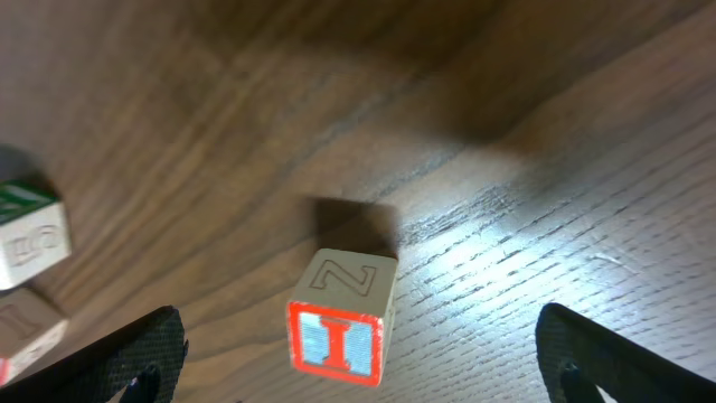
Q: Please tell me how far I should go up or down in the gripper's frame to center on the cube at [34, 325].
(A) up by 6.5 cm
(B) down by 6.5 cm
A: B
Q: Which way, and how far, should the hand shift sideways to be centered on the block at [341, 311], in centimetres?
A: left by 0.4 cm
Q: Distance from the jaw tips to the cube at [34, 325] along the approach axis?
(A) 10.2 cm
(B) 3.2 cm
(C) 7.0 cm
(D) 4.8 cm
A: C
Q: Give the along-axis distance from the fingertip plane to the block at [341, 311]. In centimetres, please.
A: 1.0 cm
